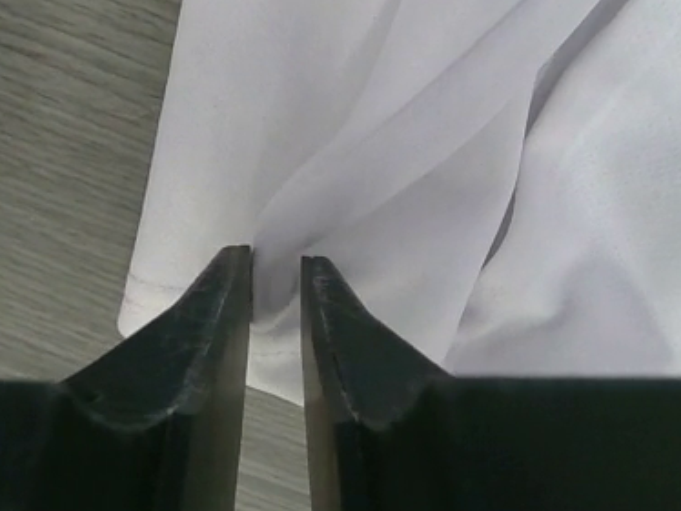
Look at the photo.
<question>Which is nearer to the camera, would you say: the point at (193, 302) or the point at (4, 220)?</question>
<answer>the point at (193, 302)</answer>
<question>Would you say the point at (77, 71) lies more than 0.064 metres from where the camera is? Answer yes or no.</question>
<answer>yes</answer>
<question>Tell me how far into the scene the point at (95, 26) sits, measured from the camera. A rough figure will do.</question>
<answer>about 0.15 metres</answer>
<question>What's the length of the vector from the point at (315, 250) to the point at (146, 215)? A rough figure will do.</question>
<answer>about 0.04 metres</answer>
<question>What is the depth value of the point at (315, 250)? A rough figure will do.</question>
<answer>about 0.16 metres</answer>
<question>What's the distance to the point at (15, 144) from the camera position? A rough figure will do.</question>
<answer>about 0.17 metres</answer>
<question>Could you estimate how far the point at (146, 215) is from the camera? A rough figure will do.</question>
<answer>about 0.17 metres</answer>
